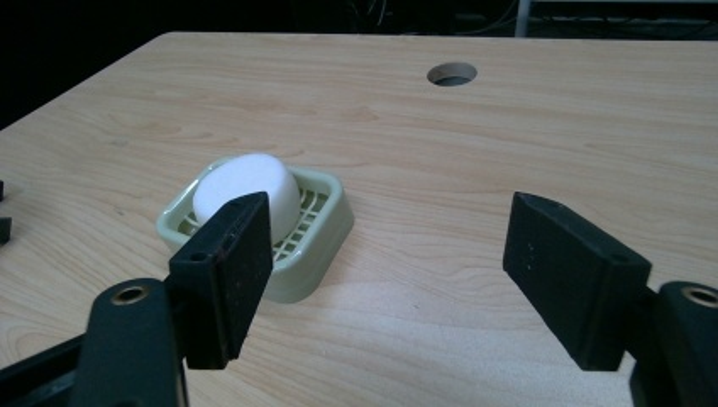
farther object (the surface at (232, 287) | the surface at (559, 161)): The surface at (559, 161).
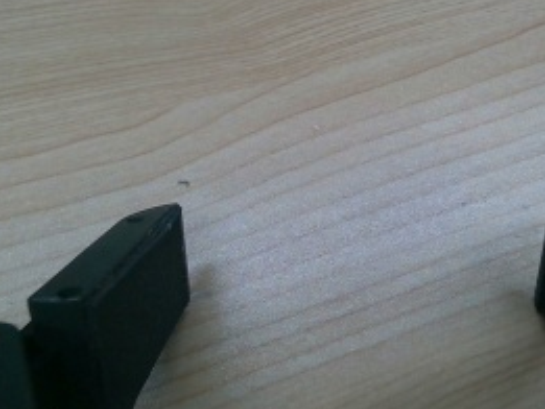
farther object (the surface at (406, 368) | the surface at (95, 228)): The surface at (95, 228).
